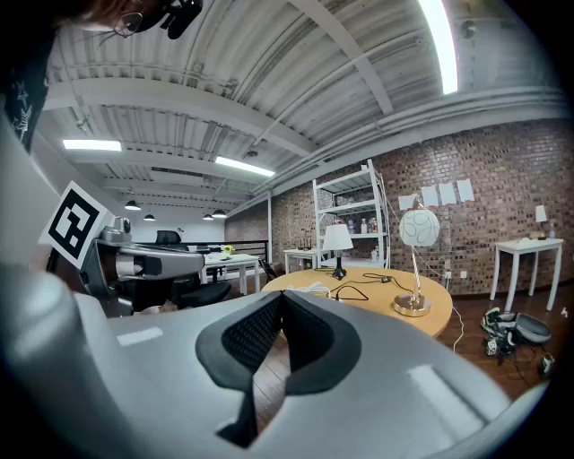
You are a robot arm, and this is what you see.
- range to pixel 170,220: 3.72m
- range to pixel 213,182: 3.18m
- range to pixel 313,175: 2.65m
